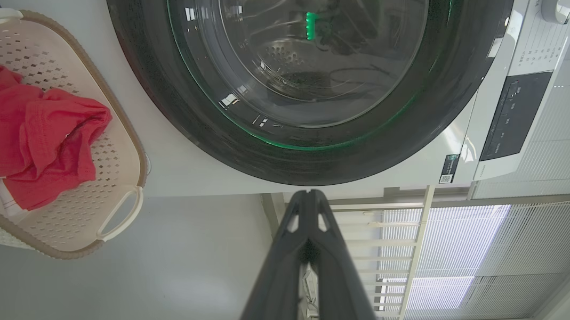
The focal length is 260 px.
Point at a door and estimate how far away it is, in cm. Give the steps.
Position in the image: (143, 75)
Endpoints: (136, 77), (483, 77)
Span in pixels = 483 - 136 = 347 px
Actual span ~ 47.8 cm
Depth = focal length * actual span / span in pixels = 260 * 47.8 / 347 = 35.8 cm
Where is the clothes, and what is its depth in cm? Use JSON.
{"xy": [35, 139], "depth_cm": 30.0}
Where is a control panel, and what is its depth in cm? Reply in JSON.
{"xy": [510, 113], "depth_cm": 43.9}
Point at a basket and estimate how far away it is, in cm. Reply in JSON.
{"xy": [121, 128], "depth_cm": 45.2}
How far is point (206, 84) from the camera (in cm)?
38.5
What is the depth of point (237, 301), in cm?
124.1
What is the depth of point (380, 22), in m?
0.35
